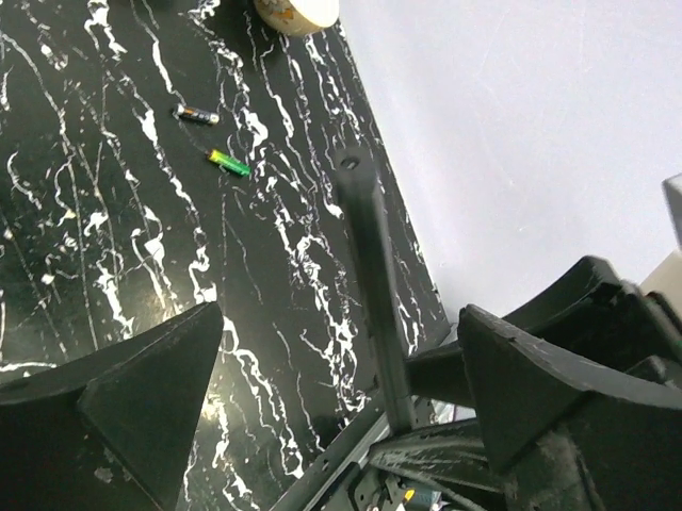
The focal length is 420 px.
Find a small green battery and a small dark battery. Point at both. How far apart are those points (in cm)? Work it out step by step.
Small green battery: at (216, 157), depth ≈ 40.0 cm
Small dark battery: at (181, 111), depth ≈ 38.0 cm
Gap across the image ≈ 4.6 cm
Depth gap = 40.0 − 38.0 = 2.0 cm
Straight-line distance = √(gap across the image² + depth gap²) = √(4.6² + 2.0²) = 5.0 cm
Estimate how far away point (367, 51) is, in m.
0.684
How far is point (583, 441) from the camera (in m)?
0.070
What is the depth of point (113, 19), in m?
0.354
